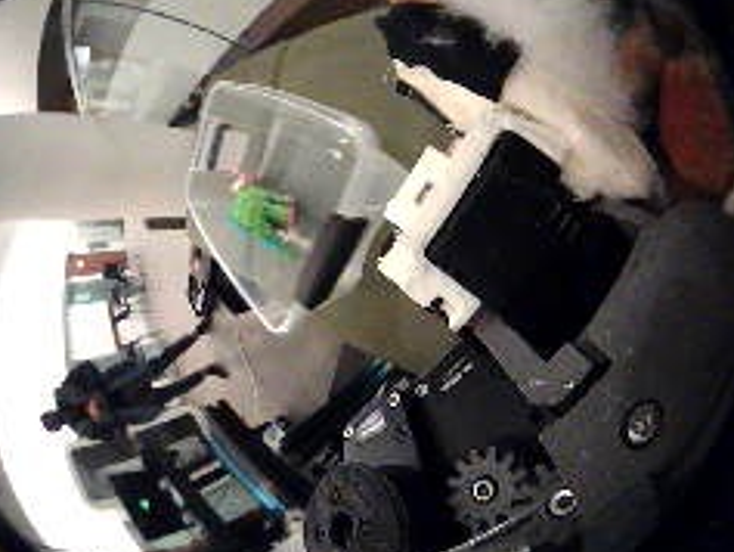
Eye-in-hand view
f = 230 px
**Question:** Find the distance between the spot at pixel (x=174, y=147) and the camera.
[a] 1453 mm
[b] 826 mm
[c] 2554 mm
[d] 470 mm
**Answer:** [b] 826 mm

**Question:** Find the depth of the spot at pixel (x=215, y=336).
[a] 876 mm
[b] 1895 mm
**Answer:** [b] 1895 mm

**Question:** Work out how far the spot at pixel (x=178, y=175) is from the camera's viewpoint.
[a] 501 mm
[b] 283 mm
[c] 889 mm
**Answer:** [c] 889 mm

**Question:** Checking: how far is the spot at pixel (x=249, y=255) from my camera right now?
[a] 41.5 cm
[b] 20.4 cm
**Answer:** [a] 41.5 cm

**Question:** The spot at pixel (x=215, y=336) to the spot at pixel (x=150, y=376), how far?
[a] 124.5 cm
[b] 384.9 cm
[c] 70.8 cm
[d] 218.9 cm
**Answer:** [c] 70.8 cm

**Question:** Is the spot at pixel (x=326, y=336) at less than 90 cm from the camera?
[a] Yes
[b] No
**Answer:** [b] No

